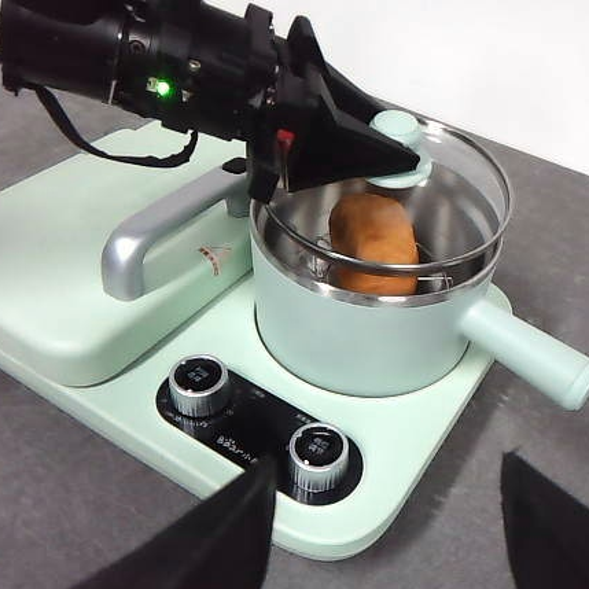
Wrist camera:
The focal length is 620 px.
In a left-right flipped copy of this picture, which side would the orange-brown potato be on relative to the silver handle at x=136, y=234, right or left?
left

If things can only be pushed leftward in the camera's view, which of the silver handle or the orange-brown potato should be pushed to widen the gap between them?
the silver handle

